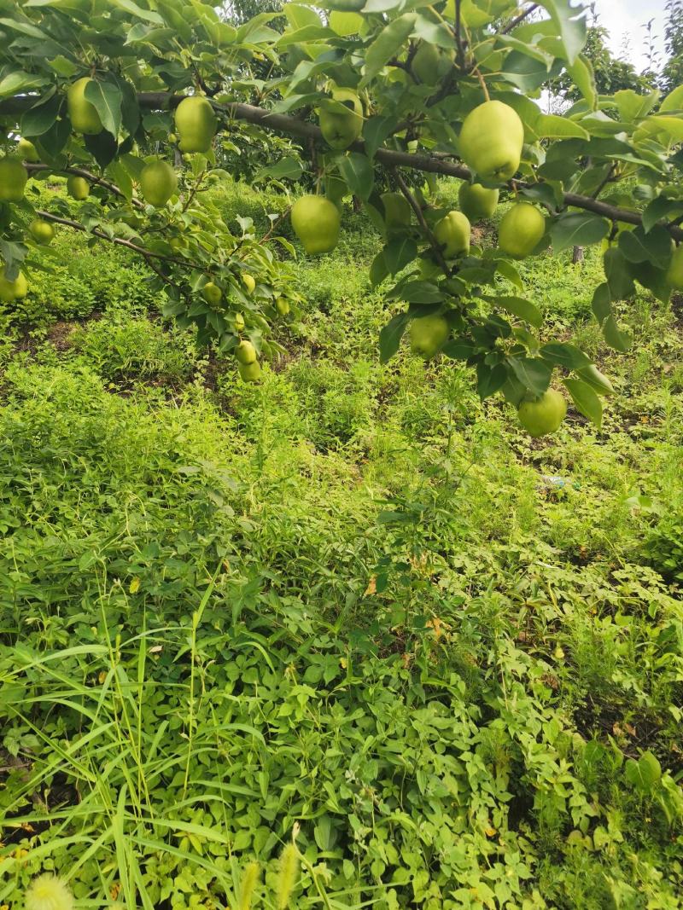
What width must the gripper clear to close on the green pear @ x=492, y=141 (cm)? Roughly 6.4 cm.
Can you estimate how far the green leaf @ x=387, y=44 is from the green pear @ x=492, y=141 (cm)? Roughly 13.4 cm.
